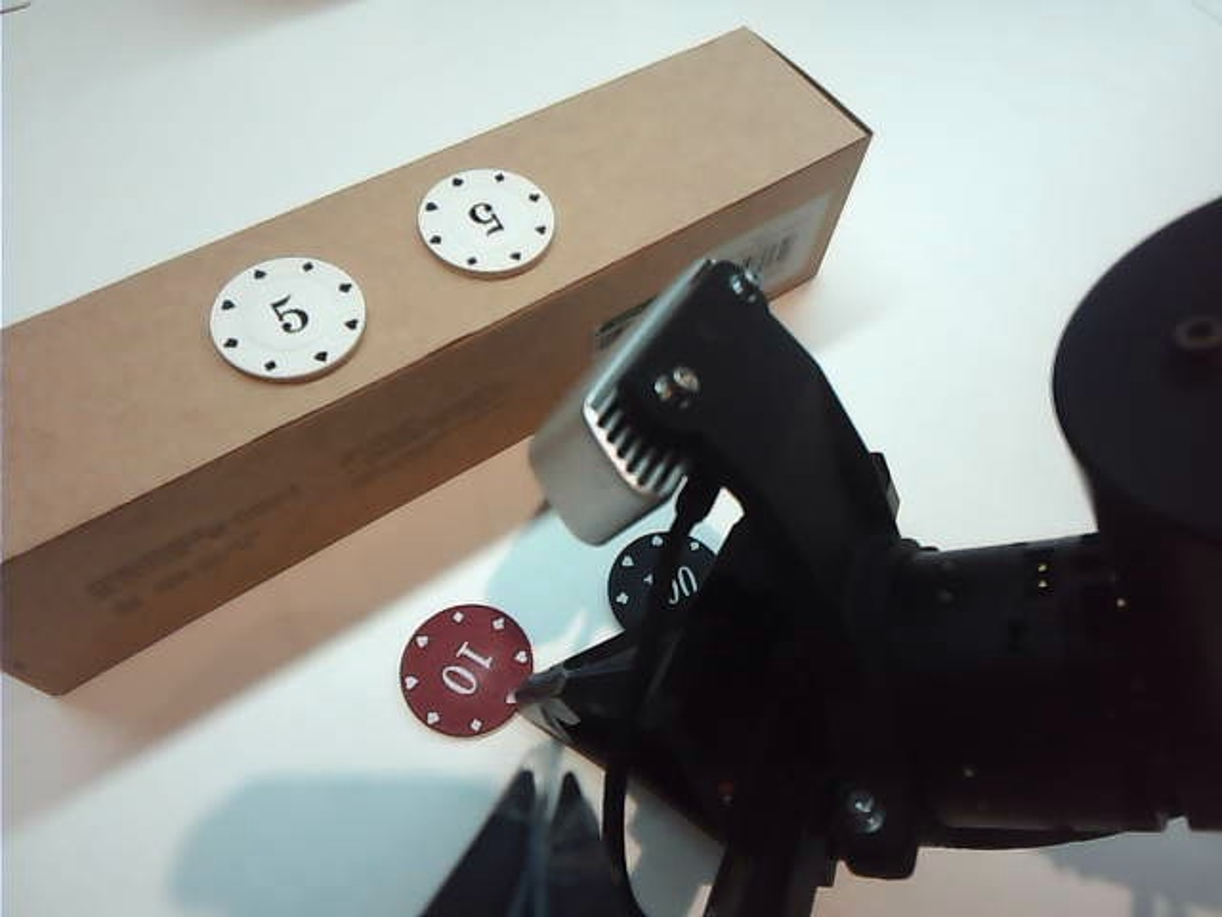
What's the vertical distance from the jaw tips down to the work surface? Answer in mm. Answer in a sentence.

To bring its tips level with the work surface, the hand must descend 156 millimetres.

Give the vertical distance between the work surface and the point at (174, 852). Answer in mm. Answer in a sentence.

Measured up from the work surface, the point at (174, 852) is at 0 millimetres.

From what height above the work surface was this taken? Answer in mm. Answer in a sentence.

The lens's height over the work surface is 258 millimetres.

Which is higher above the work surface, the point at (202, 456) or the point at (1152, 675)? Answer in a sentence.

The one that's higher is the point at (1152, 675).

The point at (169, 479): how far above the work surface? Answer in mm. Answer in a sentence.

Measured up from the work surface, the point at (169, 479) is at 66 millimetres.

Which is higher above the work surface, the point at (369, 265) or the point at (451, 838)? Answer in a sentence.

The one that's higher is the point at (369, 265).

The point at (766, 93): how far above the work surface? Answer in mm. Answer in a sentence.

Measured up from the work surface, the point at (766, 93) is at 67 millimetres.

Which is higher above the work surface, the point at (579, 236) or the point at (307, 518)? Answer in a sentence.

The one that's higher is the point at (579, 236).

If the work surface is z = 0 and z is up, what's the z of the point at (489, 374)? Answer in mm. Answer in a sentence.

Measured up from the work surface, the point at (489, 374) is at 45 millimetres.

